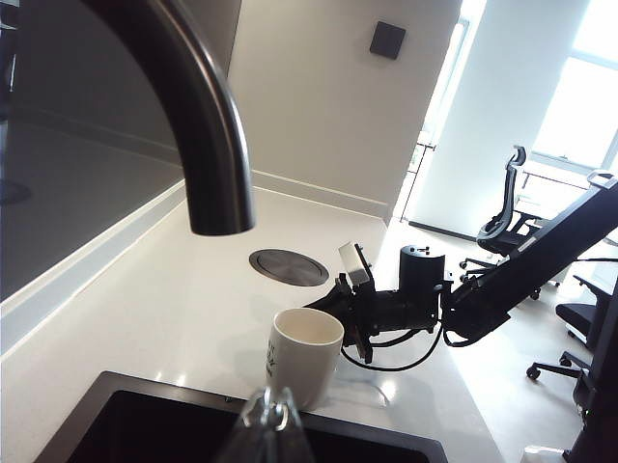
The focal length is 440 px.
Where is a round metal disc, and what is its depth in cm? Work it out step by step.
Position in the image: (284, 265)
Edges: (250, 256), (327, 278)
Span in the image = √((327 − 250)² + (278 − 256)²) = 80 px
Real span ≈ 16.4 cm
Depth = focal length × real span ÷ span in the image = 440 × 16.4 ÷ 80 = 90.2 cm
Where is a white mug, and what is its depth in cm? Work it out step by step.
Position in the image: (291, 366)
Edges: (268, 349), (334, 366)
Span in the image = √((334 − 268)² + (366 − 349)²) = 68 px
Real span ≈ 8.0 cm
Depth = focal length × real span ÷ span in the image = 440 × 8.0 ÷ 68 = 51.8 cm
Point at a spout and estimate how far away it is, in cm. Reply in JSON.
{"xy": [157, 31], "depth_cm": 13.0}
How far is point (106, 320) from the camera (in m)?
0.59
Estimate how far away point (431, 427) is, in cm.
54.9
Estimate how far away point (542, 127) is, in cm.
423.1
